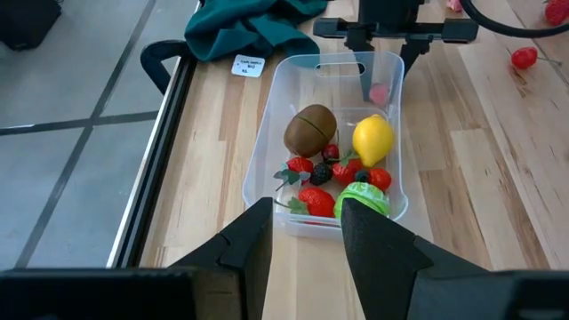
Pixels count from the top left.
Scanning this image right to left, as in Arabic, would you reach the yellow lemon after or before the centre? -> Before.
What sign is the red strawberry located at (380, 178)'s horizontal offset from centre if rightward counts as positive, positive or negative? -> Positive.
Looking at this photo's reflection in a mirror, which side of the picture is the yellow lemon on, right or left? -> Left.
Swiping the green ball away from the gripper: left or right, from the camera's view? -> Right.
